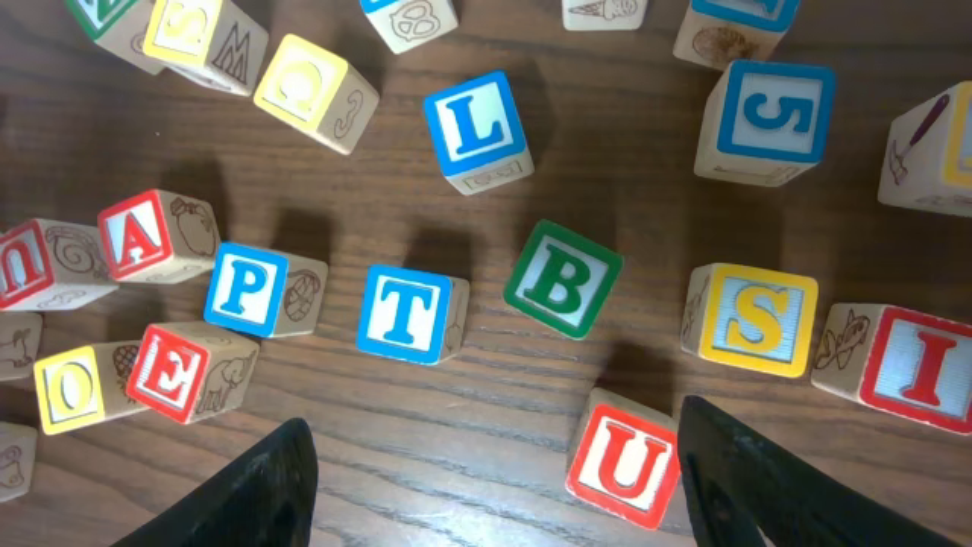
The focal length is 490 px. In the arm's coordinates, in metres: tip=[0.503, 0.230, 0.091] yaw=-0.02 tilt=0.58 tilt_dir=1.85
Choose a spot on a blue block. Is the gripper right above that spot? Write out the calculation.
Blue block: at (406, 294)
Going straight down, the gripper lands at: (528, 393)
Offset right in the picture ≈ -0.039 m
Offset up in the picture ≈ 0.036 m
Picture right, in the arm's axes = (cos(yaw), sin(yaw)) = (cos(-0.02), sin(-0.02)) = (1.000, -0.020)
Picture up, in the arm's axes = (-sin(yaw), cos(yaw)) = (0.020, 1.000)
Move = offset right · picture right + offset up · picture up = -0.039 · (1.000, -0.020) + 0.036 · (0.020, 1.000) = (-0.038, 0.037) m
Goal = tip + move = (0.503, 0.230) + (-0.038, 0.037) = (0.465, 0.267) m
Length of the move = √((-0.038)² + 0.037²) = 0.053 m
Lined up (within 0.02 m)? 0.053 ≥ 0.02, so no
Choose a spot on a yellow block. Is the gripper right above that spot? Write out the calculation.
Yellow block: at (761, 306)
Going straight down, the gripper lands at: (528, 393)
Offset right in the picture ≈ 0.072 m
Offset up in the picture ≈ 0.031 m
Picture right, in the arm's axes = (cos(yaw), sin(yaw)) = (cos(-0.02), sin(-0.02)) = (1.000, -0.020)
Picture up, in the arm's axes = (-sin(yaw), cos(yaw)) = (0.020, 1.000)
Move = offset right · picture right + offset up · picture up = 0.072 · (1.000, -0.020) + 0.031 · (0.020, 1.000) = (0.073, 0.030) m
Goal = tip + move = (0.503, 0.230) + (0.073, 0.030) = (0.576, 0.260) m
Length of the move = √(0.073² + 0.030²) = 0.079 m
Lined up (within 0.02 m)? 0.079 ≥ 0.02, so no
